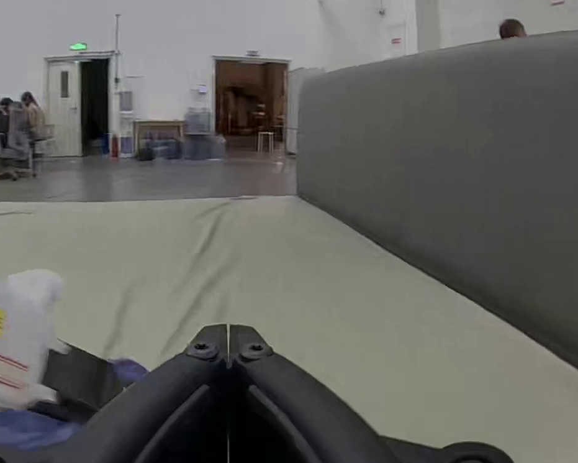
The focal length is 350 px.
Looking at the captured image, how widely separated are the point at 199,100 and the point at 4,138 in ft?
13.234

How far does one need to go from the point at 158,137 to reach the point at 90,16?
2943 mm

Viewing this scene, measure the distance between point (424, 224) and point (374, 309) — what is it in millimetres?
260

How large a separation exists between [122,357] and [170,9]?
7399 millimetres

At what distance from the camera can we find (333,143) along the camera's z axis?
1169 mm

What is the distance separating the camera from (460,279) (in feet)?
2.296

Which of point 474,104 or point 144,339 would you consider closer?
point 144,339

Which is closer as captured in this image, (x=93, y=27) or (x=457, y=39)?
(x=93, y=27)

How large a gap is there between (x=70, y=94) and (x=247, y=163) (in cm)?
388.5

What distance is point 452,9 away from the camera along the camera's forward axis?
6390 mm

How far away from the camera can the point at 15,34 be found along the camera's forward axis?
470.8 cm

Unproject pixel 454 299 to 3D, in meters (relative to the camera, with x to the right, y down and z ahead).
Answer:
(0.342, 0.146, 0.682)

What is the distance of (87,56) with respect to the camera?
5.494m

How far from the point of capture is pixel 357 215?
3.510ft

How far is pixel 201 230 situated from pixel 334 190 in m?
0.467

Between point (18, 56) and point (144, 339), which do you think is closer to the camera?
point (144, 339)

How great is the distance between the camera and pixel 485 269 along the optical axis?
0.637 metres

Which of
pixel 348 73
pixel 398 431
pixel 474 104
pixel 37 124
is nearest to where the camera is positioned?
pixel 398 431

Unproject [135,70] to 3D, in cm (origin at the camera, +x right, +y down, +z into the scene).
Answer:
(-300.1, -315.3, 597.8)

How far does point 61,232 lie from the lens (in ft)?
2.949

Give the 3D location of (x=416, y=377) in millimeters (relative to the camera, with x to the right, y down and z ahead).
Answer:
(187, 211, 470)

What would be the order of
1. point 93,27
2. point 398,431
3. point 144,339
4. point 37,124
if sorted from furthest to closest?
point 93,27
point 37,124
point 144,339
point 398,431

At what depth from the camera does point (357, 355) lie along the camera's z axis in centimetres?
52.3
